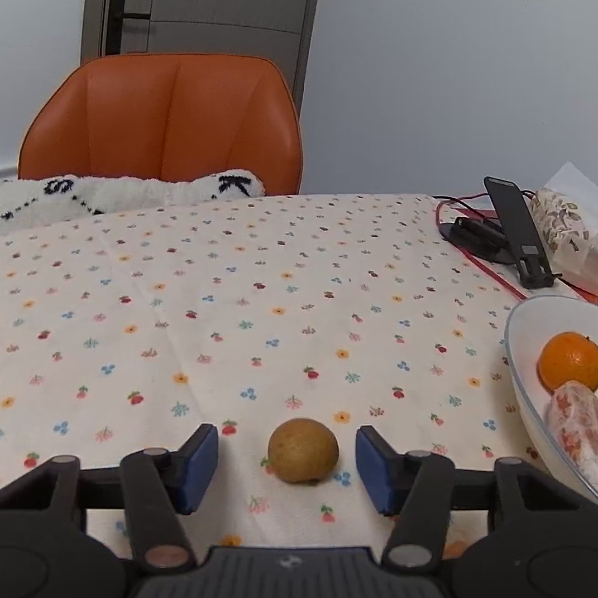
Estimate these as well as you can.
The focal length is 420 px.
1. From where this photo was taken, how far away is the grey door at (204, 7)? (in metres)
Its depth is about 1.135 m.
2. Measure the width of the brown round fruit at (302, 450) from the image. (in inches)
Looks like 1.1 in.
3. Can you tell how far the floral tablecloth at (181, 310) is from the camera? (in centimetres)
Approximately 24.0 cm.
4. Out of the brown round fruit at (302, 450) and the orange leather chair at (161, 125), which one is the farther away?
The orange leather chair lies farther out.
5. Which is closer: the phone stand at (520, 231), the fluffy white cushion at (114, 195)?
Pretty sure it's the phone stand.
